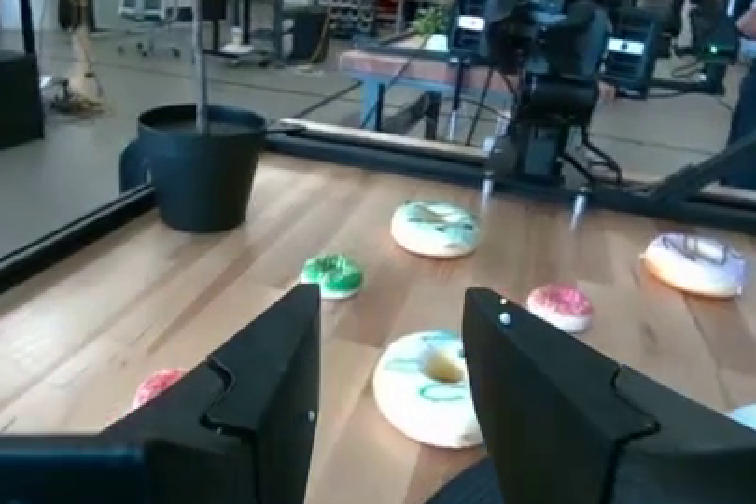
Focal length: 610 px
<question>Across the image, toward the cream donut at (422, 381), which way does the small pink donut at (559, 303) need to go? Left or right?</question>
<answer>Left</answer>
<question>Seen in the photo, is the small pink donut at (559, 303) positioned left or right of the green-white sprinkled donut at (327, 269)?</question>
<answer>Right</answer>
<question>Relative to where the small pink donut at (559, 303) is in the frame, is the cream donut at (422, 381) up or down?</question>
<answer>Down</answer>
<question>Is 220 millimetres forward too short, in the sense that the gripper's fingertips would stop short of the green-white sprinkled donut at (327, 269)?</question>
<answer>Yes</answer>
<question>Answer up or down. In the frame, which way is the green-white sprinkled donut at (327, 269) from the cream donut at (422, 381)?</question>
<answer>Up</answer>
